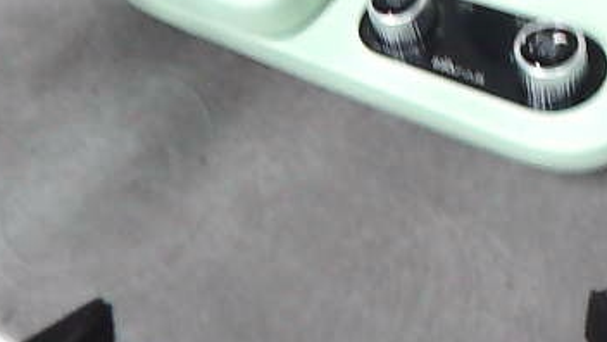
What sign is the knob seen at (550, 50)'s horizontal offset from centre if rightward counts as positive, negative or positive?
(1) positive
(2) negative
(1) positive
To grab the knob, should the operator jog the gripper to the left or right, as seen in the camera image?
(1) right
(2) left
(1) right
